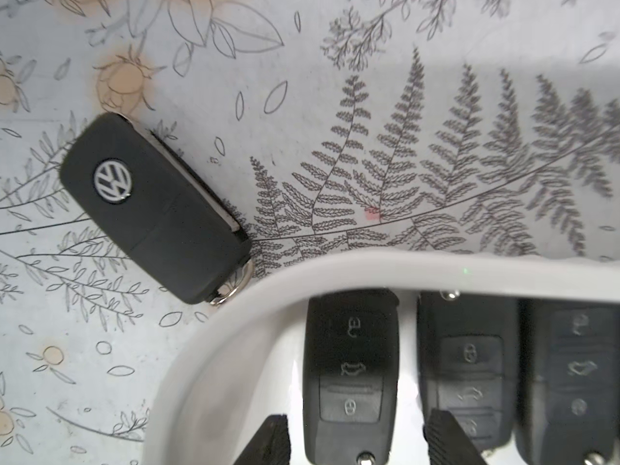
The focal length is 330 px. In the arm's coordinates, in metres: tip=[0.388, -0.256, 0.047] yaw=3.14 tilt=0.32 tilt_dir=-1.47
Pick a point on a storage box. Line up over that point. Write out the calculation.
Storage box: at (205, 350)
Going straight down, the gripper lands at: (355, 391)
Error right in the image ≈ -0.026 m
Error up in the image ≈ 0.035 m
Image right, in the arm's axes = (cos(yaw), sin(yaw)) = (cos(3.14), sin(3.14)) = (-1.000, 0.002)
Image up, in the arm's axes = (-sin(yaw), cos(yaw)) = (-0.002, -1.000)
Move = error right · image right + error up · image up = -0.026 · (-1.000, 0.002) + 0.035 · (-0.002, -1.000) = (0.026, -0.035) m
Target = tip + move = (0.388, -0.256) + (0.026, -0.035) = (0.414, -0.291) m
Length of the move = √(0.026² + (-0.035)²) = 0.044 m
Lined up already (within 0.02 m)? 0.044 ≥ 0.02, so no
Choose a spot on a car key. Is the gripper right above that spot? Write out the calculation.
Car key: at (350, 382)
Going straight down, the gripper lands at: (355, 391)
Error right in the image ≈ -0.001 m
Error up in the image ≈ 0.003 m
Image right, in the arm's axes = (cos(yaw), sin(yaw)) = (cos(3.14), sin(3.14)) = (-1.000, 0.002)
Image up, in the arm's axes = (-sin(yaw), cos(yaw)) = (-0.002, -1.000)
Move = error right · image right + error up · image up = -0.001 · (-1.000, 0.002) + 0.003 · (-0.002, -1.000) = (0.001, -0.003) m
Target = tip + move = (0.388, -0.256) + (0.001, -0.003) = (0.389, -0.259) m
Length of the move = √(0.001² + (-0.003)²) = 0.003 m
Lined up (within 0.02 m)? 0.003 < 0.02, so yes
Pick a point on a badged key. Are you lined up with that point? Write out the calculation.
Badged key: at (155, 208)
Going straight down, the gripper lands at: (355, 391)
Error right in the image ≈ -0.065 m
Error up in the image ≈ 0.058 m
Image right, in the arm's axes = (cos(yaw), sin(yaw)) = (cos(3.14), sin(3.14)) = (-1.000, 0.002)
Image up, in the arm's axes = (-sin(yaw), cos(yaw)) = (-0.002, -1.000)
Move = error right · image right + error up · image up = -0.065 · (-1.000, 0.002) + 0.058 · (-0.002, -1.000) = (0.065, -0.058) m
Target = tip + move = (0.388, -0.256) + (0.065, -0.058) = (0.453, -0.314) m
Length of the move = √(0.065² + (-0.058)²) = 0.087 m
Lined up (within 0.02 m)? 0.087 ≥ 0.02, so no
